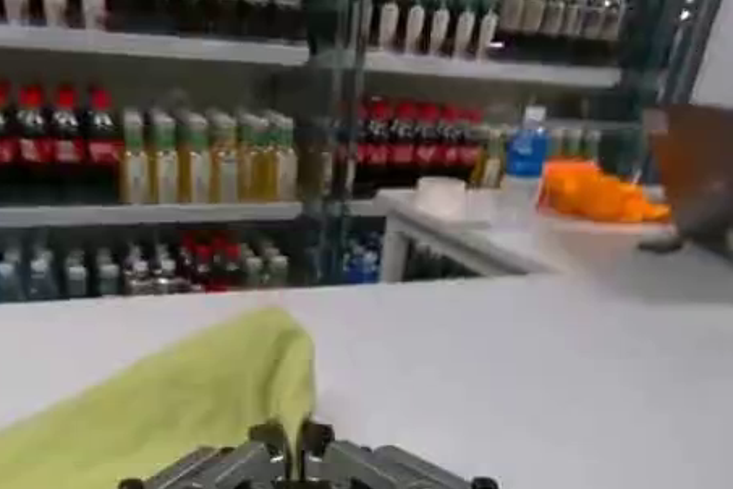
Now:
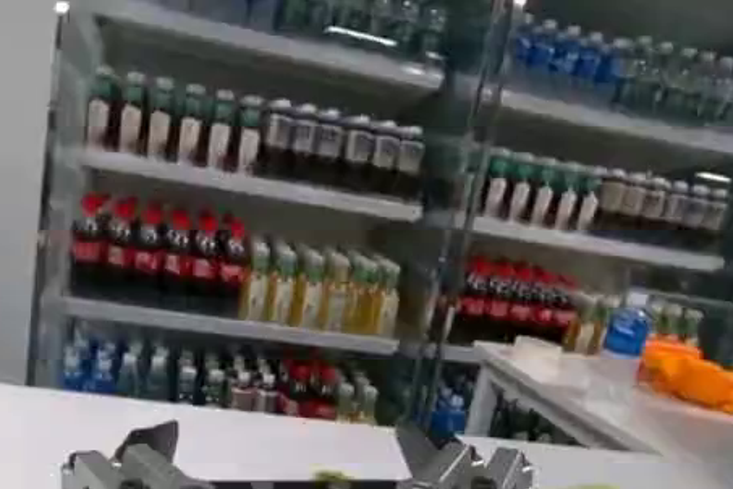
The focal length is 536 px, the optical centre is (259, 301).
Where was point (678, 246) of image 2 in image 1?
[578, 63]
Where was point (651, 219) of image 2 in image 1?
[550, 35]
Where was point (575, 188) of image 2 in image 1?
[472, 7]
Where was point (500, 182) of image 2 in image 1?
[392, 7]
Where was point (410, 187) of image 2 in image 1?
[291, 25]
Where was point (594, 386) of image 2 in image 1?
[499, 218]
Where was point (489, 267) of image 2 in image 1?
[389, 110]
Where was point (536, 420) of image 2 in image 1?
[447, 264]
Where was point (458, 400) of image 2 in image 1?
[372, 256]
